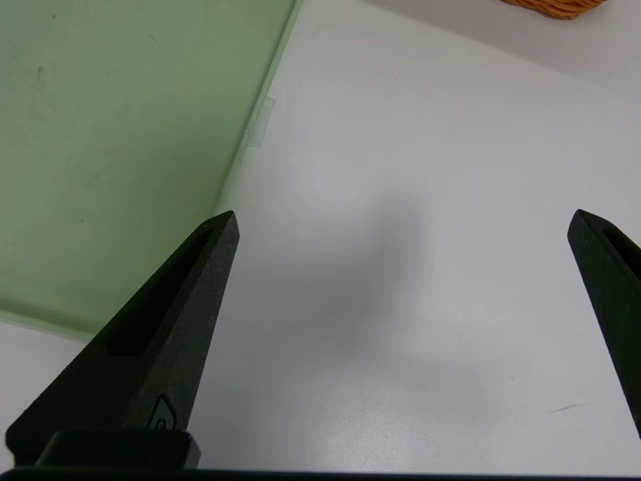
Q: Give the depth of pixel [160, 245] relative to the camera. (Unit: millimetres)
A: Looks like 212 mm.
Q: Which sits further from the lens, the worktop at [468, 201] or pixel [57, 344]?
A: The worktop at [468, 201] lies farther out.
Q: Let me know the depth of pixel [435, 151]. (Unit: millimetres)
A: It's about 242 mm away.
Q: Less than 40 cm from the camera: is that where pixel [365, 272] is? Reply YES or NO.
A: YES
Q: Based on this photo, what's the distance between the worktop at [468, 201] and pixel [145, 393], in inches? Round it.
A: The distance is about 8 in.
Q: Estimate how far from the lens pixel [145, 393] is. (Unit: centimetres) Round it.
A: Approximately 7 cm.
